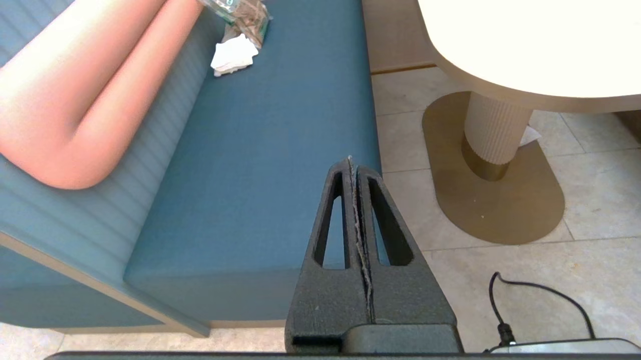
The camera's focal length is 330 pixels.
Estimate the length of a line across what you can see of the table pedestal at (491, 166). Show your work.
True size ≈ 38.3 cm
Edge pixels: (435, 188), (540, 149)
Size in pixels = √((540 − 435)² + (188 − 149)²) = 112 px
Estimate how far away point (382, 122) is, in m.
1.319
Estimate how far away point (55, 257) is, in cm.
60.5
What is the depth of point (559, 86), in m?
0.344
